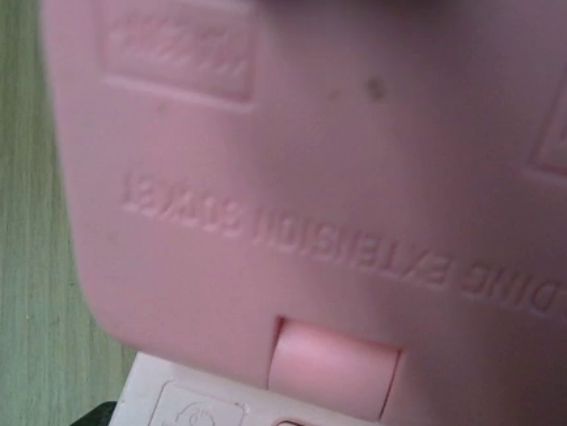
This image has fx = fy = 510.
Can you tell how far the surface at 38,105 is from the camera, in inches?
8 inches from the camera.
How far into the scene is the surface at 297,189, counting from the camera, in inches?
The camera is 2 inches from the surface at 297,189.
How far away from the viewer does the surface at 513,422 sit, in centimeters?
6 centimeters.
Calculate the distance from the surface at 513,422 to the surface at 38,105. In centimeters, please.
Around 20 centimeters, point to point.
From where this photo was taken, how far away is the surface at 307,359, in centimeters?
Looks like 6 centimeters.
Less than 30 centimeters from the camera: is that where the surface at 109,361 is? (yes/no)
Yes.
